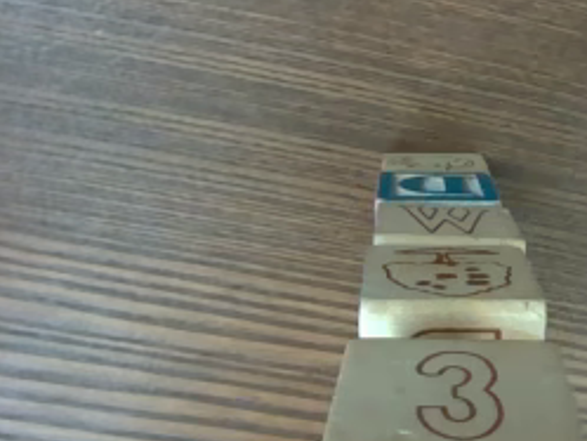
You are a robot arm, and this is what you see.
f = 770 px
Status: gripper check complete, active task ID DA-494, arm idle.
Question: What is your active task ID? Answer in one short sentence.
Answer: My active task ID is DA-494.

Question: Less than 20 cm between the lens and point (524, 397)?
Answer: yes

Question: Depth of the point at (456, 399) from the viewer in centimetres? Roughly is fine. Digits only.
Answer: 10

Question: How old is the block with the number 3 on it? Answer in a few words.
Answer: I can't tell from a photo.

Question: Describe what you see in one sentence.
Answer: Several pale blocks marked with letters, a number and drawings, one with a blue face, are lined up one behind another against a brown wood-grain surface.

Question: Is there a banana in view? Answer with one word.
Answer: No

